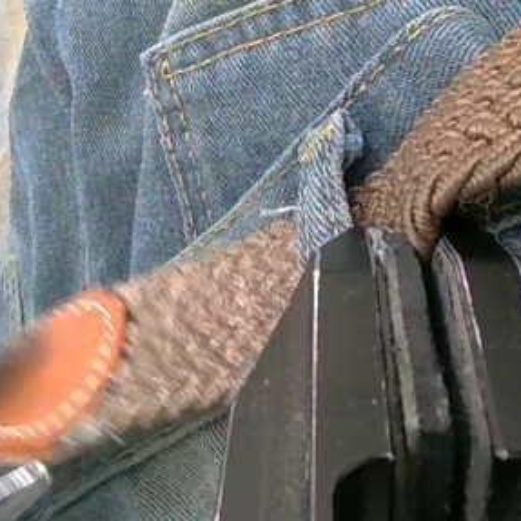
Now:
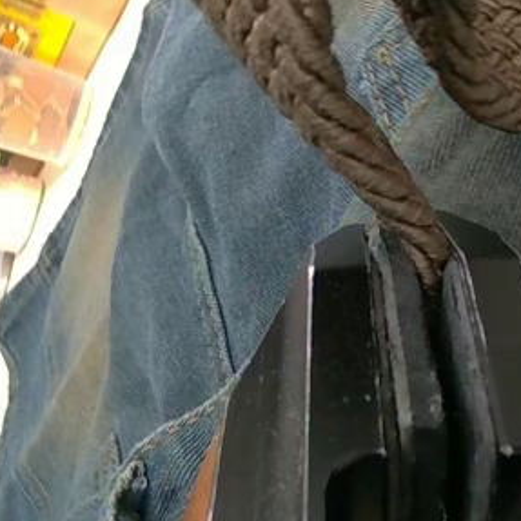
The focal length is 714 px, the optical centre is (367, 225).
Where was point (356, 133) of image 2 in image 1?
moved
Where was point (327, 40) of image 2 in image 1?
moved
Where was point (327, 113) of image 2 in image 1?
moved
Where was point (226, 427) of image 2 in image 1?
on the gripper
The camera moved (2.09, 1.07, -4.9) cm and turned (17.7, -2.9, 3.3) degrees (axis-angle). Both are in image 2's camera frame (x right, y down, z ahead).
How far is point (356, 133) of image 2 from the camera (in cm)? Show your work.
Match in image 1: it moved, so can't triangulate
Depth by eye: about 7.3 cm
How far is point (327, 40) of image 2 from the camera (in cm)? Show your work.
Match in image 1: it moved, so can't triangulate
Depth by eye: about 6.9 cm
